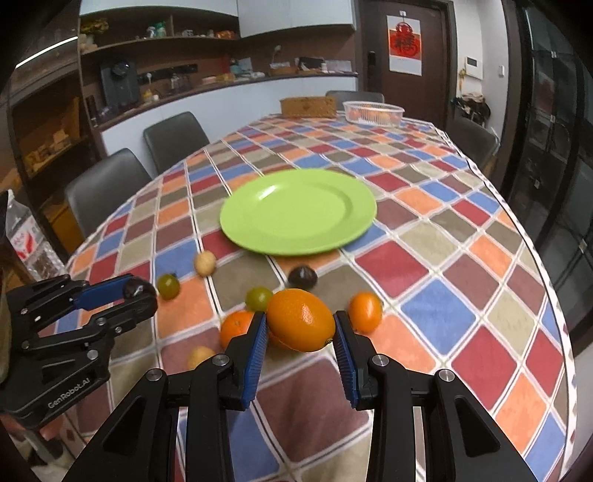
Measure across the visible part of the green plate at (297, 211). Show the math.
Real span ≈ 21.5 cm
Opposite edges: (220, 215), (376, 208)
Span in pixels = √((376 − 220)² + (215 − 208)²) = 156 px
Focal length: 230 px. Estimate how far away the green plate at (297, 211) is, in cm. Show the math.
Depth = focal length × real span ÷ span in pixels = 230 × 21.5 ÷ 156 = 31.7 cm
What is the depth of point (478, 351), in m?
0.154
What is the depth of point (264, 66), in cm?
172.3
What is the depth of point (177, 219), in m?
0.353
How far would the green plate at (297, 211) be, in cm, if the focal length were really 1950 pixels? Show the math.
Depth = focal length × real span ÷ span in pixels = 1950 × 21.5 ÷ 156 = 268.8 cm
